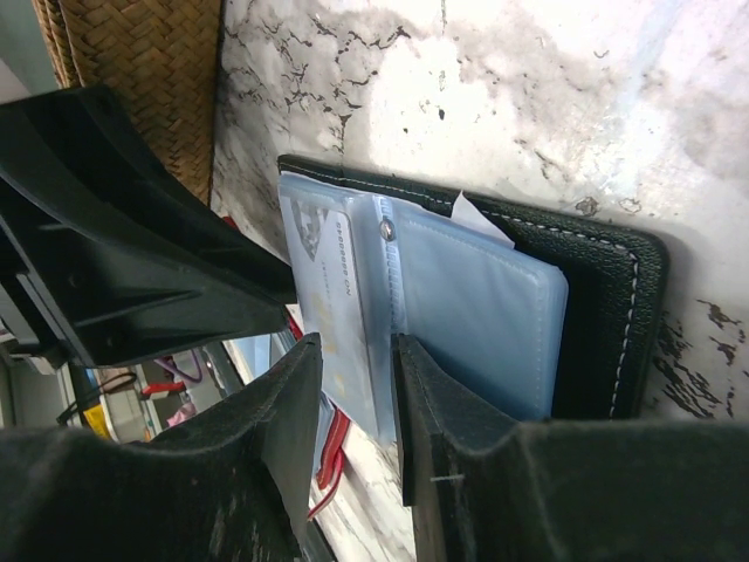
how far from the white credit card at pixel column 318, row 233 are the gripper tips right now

40 mm

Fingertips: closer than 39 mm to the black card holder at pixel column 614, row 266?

no

